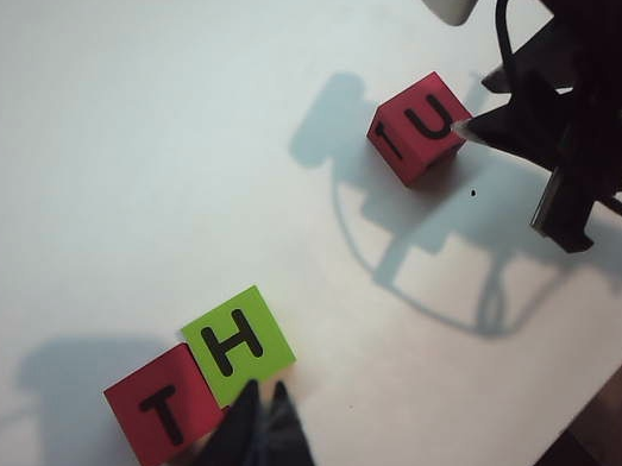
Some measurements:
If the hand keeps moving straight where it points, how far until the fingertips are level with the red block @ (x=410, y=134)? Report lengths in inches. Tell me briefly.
The red block @ (x=410, y=134): 10.8 inches.

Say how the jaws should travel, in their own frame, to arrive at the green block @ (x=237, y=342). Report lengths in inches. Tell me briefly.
It's 1.6 inches left, 6.1 inches down and 6.7 inches forward.

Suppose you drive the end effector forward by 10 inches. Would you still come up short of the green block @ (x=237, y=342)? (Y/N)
N.

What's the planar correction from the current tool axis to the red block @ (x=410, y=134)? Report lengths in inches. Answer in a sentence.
It's 2.8 inches right and 2.7 inches down in the gripper's frame.

